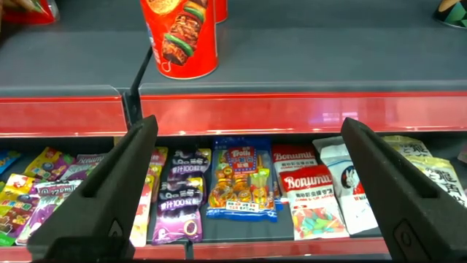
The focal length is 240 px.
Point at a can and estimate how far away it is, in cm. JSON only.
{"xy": [180, 21], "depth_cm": 20.3}
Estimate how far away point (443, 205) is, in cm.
7.8
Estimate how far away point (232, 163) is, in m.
0.620
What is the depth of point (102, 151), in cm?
70.1
